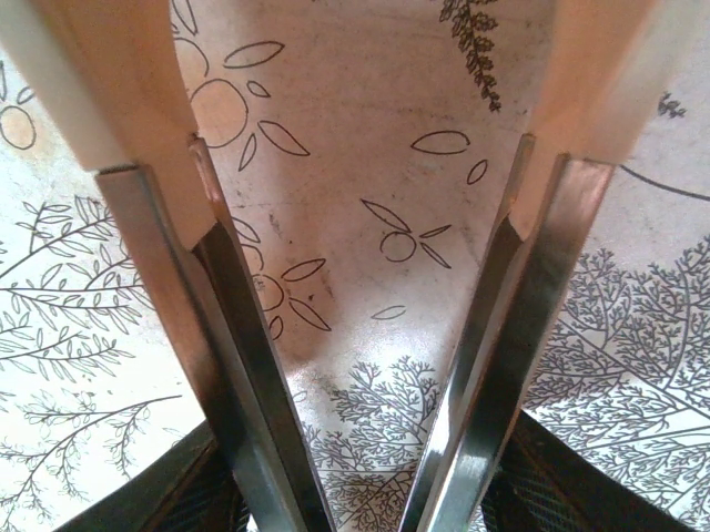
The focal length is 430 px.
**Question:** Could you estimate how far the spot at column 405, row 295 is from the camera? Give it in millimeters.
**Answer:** About 88 mm.

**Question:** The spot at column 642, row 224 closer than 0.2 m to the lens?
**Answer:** Yes.

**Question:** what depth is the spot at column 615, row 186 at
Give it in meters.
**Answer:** About 0.074 m.

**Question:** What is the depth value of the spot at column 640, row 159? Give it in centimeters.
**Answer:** About 7.1 cm.

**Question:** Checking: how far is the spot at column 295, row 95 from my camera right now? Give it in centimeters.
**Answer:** About 7.5 cm.

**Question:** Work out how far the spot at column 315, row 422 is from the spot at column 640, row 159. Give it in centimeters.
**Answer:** About 8.8 cm.

